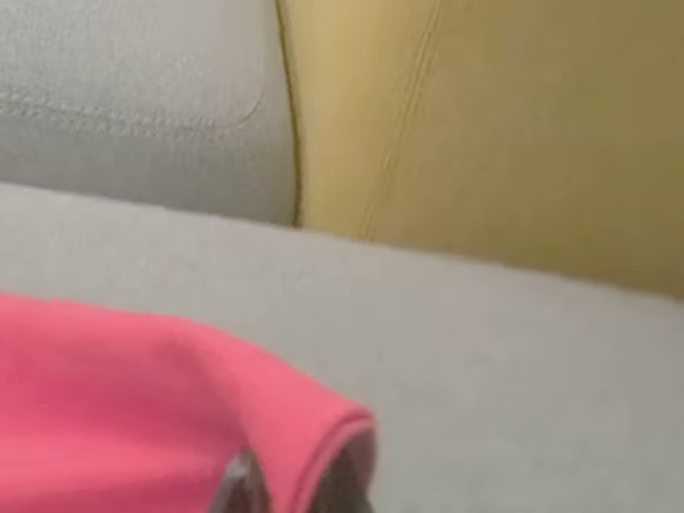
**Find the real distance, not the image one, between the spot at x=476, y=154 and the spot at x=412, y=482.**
10.0 inches

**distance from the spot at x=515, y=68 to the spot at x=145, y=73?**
8.5 inches

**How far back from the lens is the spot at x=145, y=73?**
20.7 inches

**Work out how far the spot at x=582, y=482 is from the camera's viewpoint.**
10.5 inches

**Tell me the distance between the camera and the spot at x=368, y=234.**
19.9 inches

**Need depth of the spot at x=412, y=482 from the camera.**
9.6 inches

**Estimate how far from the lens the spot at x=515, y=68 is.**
17.4 inches

